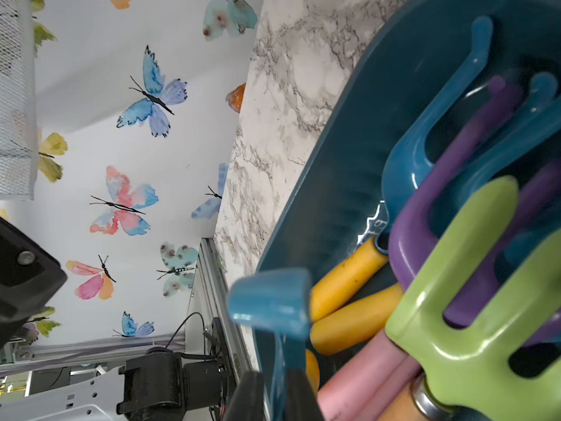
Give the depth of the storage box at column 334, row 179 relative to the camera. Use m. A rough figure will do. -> 0.19 metres
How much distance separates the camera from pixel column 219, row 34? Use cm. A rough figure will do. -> 52 centimetres
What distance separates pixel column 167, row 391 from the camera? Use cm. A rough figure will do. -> 40 centimetres
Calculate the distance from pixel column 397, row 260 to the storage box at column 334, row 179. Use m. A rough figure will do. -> 0.06 metres
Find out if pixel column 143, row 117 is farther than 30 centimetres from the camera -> yes
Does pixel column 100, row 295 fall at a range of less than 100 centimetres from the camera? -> yes
